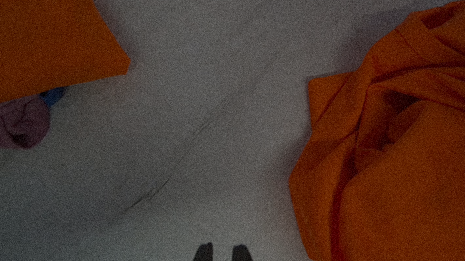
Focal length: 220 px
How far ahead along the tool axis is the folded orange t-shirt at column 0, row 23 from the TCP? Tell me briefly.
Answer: About 0.124 metres along the axis.
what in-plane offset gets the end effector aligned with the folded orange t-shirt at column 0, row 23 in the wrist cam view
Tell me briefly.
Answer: Roughly 0.172 metres to the left and 0.082 metres up.
